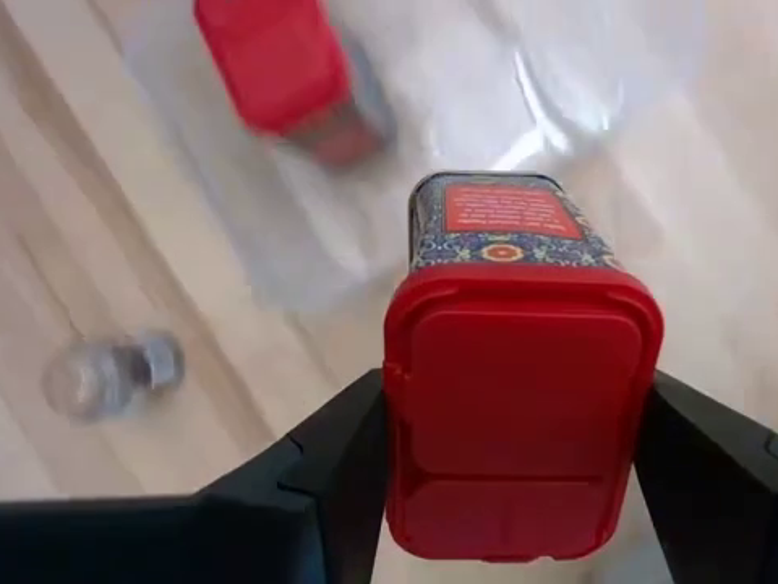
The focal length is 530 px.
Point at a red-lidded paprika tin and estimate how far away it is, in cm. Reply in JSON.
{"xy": [525, 325], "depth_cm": 8.2}
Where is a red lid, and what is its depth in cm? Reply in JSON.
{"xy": [273, 41], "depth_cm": 19.5}
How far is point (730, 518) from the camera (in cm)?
7.0
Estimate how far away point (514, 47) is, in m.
0.269
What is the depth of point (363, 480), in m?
0.076
